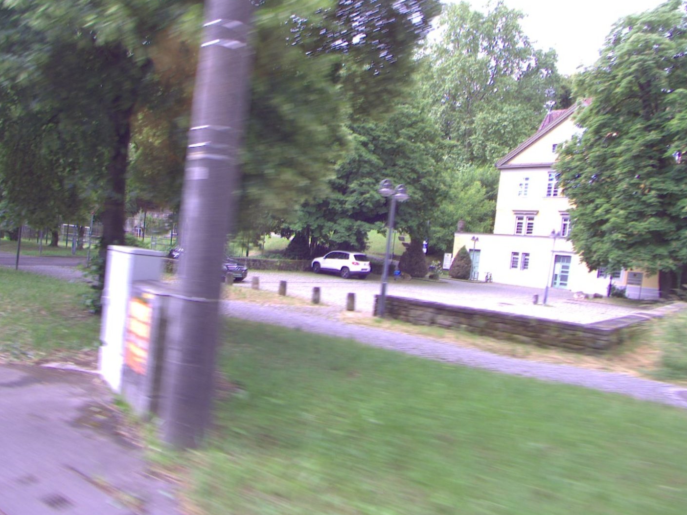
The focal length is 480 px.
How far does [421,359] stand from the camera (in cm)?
835

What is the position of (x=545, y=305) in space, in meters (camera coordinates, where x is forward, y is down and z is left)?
(24.05, 2.32, -9.89)

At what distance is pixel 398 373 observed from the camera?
6.30 meters

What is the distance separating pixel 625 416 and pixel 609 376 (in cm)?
385

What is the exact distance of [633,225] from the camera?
25.6 metres

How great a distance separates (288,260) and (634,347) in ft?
77.4

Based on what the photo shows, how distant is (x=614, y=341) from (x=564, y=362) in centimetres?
143

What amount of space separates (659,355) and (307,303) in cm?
939

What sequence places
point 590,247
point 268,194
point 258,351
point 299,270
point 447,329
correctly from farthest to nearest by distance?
point 299,270, point 590,247, point 447,329, point 258,351, point 268,194

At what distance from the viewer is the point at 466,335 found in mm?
11817

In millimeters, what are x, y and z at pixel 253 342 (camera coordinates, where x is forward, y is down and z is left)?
(7449, 1282, 1407)

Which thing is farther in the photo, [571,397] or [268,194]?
[571,397]

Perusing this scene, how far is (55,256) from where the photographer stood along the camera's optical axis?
1095 inches

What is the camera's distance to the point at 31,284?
13.2m

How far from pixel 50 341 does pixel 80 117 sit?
278 cm

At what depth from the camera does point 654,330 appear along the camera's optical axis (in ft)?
39.7

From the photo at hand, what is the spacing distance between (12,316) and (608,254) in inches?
1091

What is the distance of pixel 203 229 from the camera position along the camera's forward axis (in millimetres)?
3275

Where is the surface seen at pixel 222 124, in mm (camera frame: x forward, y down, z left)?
(3337, -878, 834)

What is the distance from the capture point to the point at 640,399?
6.88 m

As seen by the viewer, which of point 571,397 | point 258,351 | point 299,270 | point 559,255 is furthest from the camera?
point 559,255

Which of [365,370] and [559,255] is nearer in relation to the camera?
[365,370]

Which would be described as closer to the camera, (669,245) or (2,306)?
(2,306)
